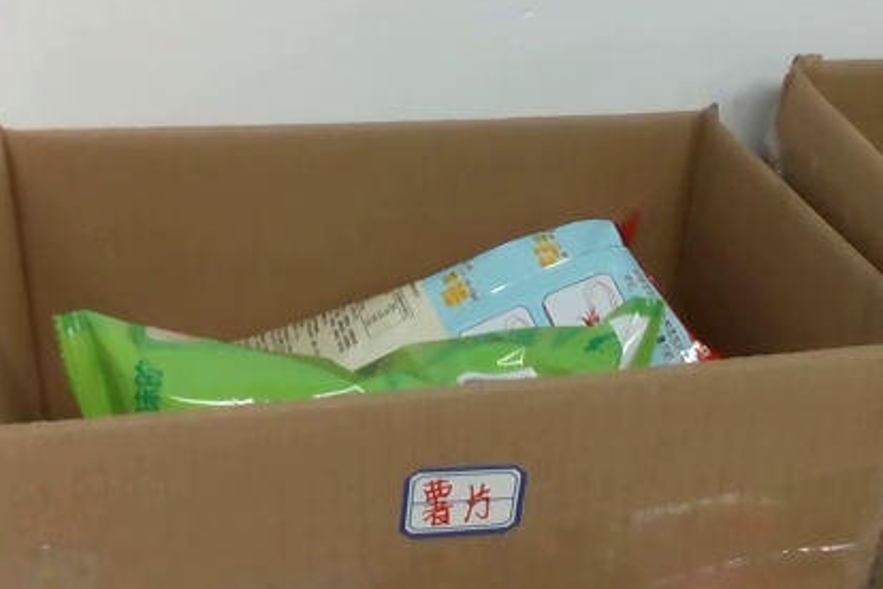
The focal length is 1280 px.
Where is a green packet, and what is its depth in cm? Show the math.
Pixel: (124, 368)
Opposite edges: (65, 365), (654, 351)
Span in the image = √((654 − 65)² + (365 − 351)²) = 589 px
Real span ≈ 20.0 cm
Distance from the camera = focal length × real span ÷ span in the image = 1280 × 20.0 ÷ 589 = 43.5 cm
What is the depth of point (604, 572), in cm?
43.3
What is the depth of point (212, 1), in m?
0.53
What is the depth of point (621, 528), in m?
0.42
